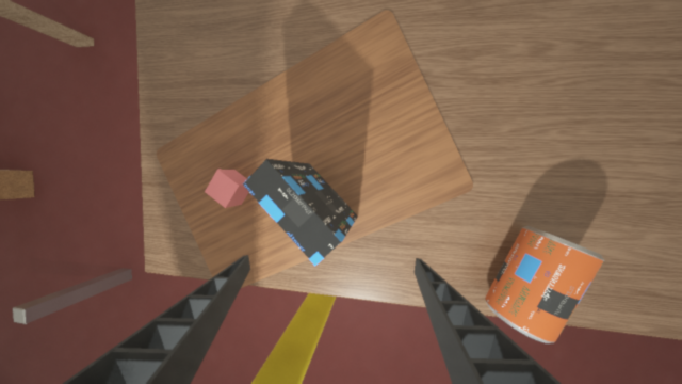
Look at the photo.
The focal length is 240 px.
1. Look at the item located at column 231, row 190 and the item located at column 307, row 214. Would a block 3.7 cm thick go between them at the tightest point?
Yes
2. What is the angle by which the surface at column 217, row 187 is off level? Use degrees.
0
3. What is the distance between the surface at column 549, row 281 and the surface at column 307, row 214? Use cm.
26.0
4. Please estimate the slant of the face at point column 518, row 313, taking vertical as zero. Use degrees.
54
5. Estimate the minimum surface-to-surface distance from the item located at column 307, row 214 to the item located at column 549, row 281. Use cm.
18.8
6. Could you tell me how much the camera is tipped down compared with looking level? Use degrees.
79
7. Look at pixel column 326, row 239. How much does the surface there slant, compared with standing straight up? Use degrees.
90
